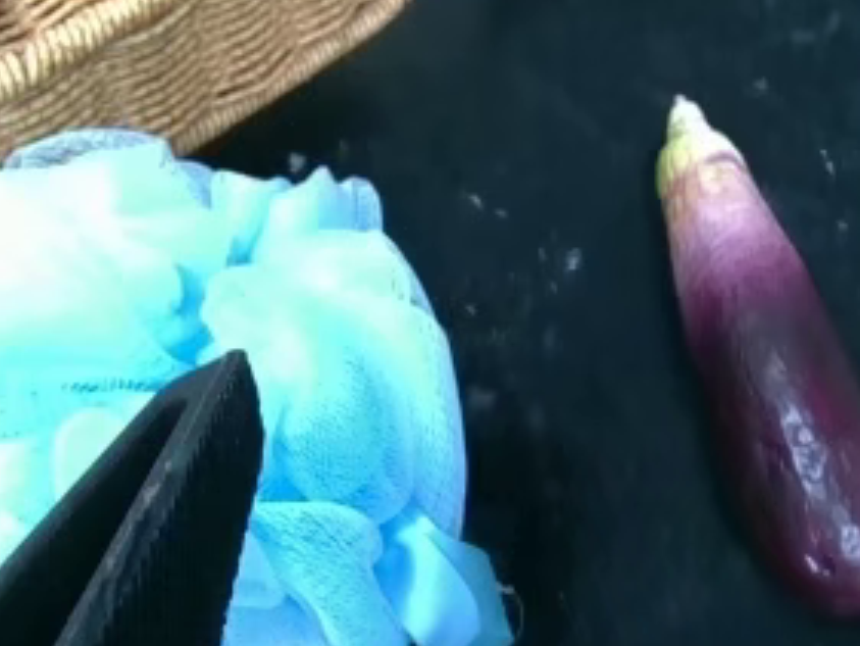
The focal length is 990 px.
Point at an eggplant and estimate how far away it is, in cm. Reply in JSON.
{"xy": [812, 469], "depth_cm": 25.7}
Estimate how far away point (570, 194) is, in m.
0.316
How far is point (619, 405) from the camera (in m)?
0.291
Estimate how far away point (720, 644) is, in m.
0.269
